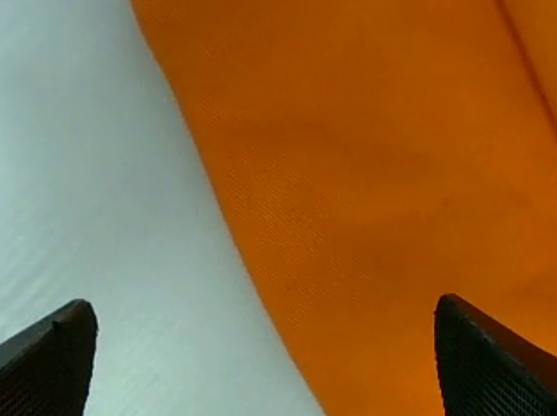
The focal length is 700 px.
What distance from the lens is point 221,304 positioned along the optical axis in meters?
0.247

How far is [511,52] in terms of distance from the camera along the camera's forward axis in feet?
0.824

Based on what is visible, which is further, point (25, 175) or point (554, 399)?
point (25, 175)

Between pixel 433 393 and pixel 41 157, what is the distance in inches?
6.83

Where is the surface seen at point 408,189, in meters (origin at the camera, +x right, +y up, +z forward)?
(0.047, 0.007, 0.253)

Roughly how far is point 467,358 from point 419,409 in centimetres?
16.5

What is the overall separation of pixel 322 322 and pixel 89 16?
13.2 centimetres

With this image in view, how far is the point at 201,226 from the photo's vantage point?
23.8cm

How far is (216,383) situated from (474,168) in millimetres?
124

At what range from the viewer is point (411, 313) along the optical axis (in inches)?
10.45

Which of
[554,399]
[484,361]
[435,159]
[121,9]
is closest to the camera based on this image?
[554,399]

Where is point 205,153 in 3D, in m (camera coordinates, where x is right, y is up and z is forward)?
(-0.024, 0.018, 0.231)

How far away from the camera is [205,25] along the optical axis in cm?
22.1

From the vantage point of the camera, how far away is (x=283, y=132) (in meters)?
0.235

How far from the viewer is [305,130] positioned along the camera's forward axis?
23.7cm

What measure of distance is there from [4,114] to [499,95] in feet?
0.555

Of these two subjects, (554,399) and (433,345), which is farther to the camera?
(433,345)

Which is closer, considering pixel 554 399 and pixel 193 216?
pixel 554 399

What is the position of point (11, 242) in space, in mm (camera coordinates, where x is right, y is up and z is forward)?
(-85, -11, 221)

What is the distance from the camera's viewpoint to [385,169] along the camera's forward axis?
0.249m

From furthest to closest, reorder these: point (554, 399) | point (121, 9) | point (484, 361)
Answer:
1. point (121, 9)
2. point (484, 361)
3. point (554, 399)

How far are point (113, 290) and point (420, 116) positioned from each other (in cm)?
12.3

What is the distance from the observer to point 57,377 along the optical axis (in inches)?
4.77
